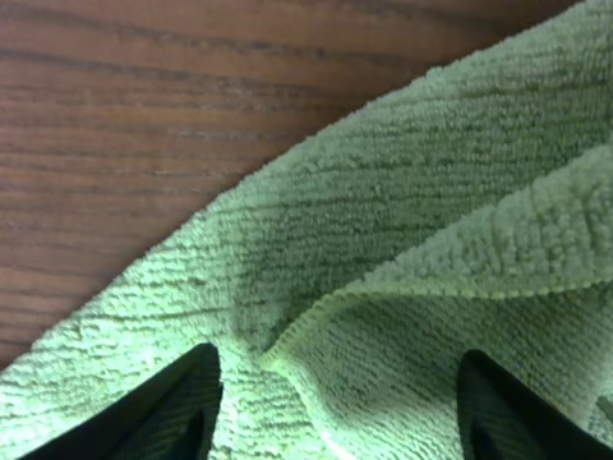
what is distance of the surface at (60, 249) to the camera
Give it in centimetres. 13.1 cm.
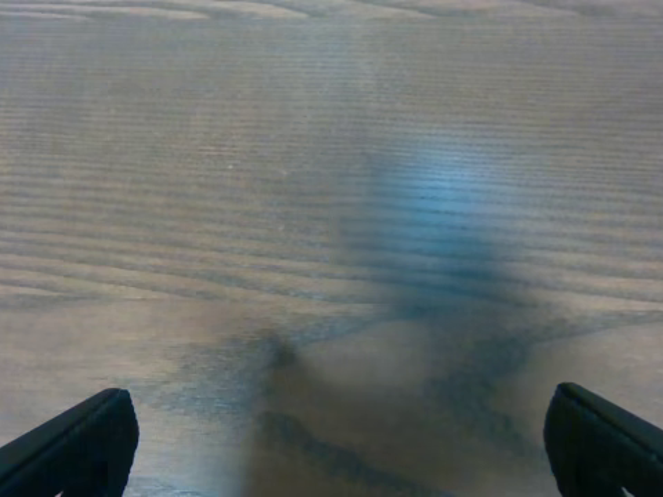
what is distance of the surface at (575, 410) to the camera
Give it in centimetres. 7.9 cm.
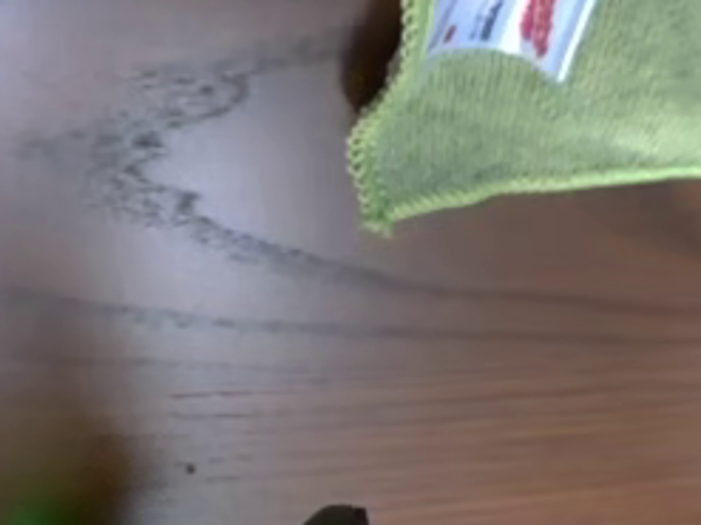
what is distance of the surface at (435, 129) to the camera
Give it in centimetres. 17.9 cm.
